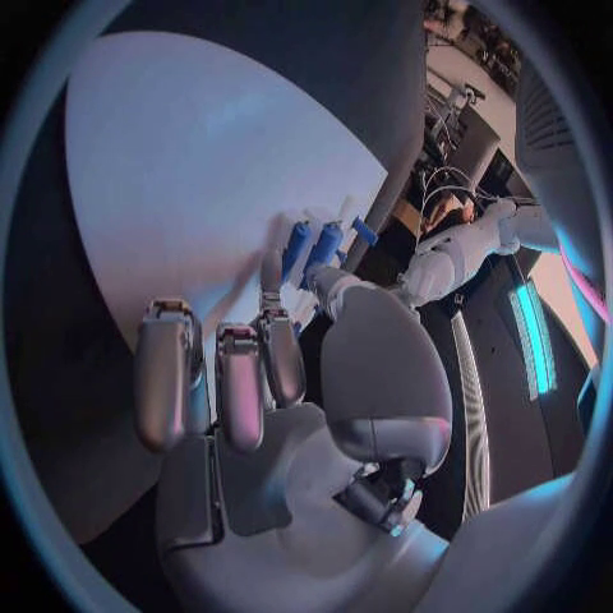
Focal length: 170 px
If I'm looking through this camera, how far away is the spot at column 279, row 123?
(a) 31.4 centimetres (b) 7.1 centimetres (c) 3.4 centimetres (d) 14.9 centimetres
b
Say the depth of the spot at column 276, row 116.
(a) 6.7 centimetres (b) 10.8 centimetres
a
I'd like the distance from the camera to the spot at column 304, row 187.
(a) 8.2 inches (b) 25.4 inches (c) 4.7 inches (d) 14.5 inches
c
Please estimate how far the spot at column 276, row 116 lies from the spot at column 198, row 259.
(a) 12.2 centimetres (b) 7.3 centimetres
b
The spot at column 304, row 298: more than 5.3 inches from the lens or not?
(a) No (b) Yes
b
